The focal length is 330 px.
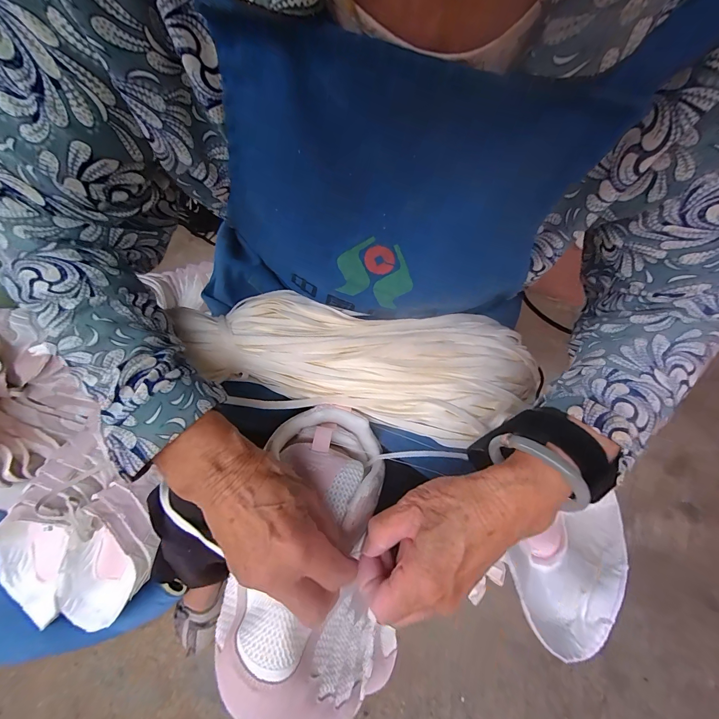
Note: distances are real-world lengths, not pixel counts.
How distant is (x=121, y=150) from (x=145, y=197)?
0.145 feet

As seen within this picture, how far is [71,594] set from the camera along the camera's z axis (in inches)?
21.14

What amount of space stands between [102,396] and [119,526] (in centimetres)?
39.8

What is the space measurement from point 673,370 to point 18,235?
0.423 m

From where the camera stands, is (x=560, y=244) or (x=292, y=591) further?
(x=560, y=244)

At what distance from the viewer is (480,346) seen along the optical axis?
0.331 meters

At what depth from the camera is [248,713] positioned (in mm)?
220

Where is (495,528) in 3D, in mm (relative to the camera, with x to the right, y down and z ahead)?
(84, 105, 204)

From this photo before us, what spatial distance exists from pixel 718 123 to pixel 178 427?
33.9 centimetres

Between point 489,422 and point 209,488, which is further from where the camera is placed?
point 489,422

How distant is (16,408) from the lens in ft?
2.005

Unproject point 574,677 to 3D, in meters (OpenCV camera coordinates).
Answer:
(0.411, 0.606, 0.627)

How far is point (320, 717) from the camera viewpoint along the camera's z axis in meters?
0.261

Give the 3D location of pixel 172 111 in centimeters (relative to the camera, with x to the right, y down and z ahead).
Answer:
(-11.1, -14.7, 19.4)

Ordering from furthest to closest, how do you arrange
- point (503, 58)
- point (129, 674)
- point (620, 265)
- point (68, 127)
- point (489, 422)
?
1. point (129, 674)
2. point (489, 422)
3. point (620, 265)
4. point (68, 127)
5. point (503, 58)

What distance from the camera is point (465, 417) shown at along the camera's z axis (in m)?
0.304

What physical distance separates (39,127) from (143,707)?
895 millimetres

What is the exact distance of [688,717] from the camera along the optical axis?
60.4cm

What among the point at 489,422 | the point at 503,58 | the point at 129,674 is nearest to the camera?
the point at 503,58

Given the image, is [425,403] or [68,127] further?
[425,403]

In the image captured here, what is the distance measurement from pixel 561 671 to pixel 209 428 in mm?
846

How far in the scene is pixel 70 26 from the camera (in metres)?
0.157

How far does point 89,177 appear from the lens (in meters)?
0.198
